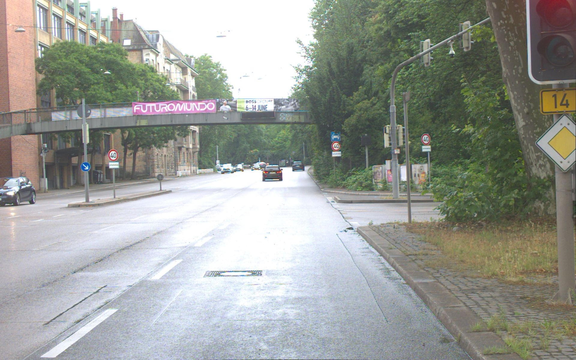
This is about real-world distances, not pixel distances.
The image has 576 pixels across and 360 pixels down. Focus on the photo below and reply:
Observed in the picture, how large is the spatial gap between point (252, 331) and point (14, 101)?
71677mm

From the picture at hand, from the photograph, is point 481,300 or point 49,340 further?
point 481,300

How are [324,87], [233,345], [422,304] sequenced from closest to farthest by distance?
[233,345] → [422,304] → [324,87]

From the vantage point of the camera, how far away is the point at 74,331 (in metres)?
9.57

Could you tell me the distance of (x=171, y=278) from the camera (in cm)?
1429

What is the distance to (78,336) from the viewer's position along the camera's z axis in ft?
30.3

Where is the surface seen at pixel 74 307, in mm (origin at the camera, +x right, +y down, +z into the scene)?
(-2351, 1441, 11403)

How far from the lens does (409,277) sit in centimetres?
1357

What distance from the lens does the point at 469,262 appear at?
1410 centimetres

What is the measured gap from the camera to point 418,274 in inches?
523

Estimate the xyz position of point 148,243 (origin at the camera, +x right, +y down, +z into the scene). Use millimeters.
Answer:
(-2850, 1378, 21273)

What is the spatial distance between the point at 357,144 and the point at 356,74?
4.54 meters

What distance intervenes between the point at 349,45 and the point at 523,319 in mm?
61007

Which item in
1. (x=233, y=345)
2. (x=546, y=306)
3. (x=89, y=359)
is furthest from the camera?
(x=546, y=306)

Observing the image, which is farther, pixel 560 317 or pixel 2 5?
pixel 2 5

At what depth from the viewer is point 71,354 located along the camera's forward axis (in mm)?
8400

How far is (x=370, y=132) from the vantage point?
62376mm

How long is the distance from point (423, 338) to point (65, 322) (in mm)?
3630

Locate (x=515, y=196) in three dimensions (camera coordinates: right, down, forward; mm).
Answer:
(4662, 402, 20867)

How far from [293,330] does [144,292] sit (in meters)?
3.49

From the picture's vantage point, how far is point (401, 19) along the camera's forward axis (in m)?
67.6

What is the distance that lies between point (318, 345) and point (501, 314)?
6.60ft

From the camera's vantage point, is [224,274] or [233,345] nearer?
[233,345]
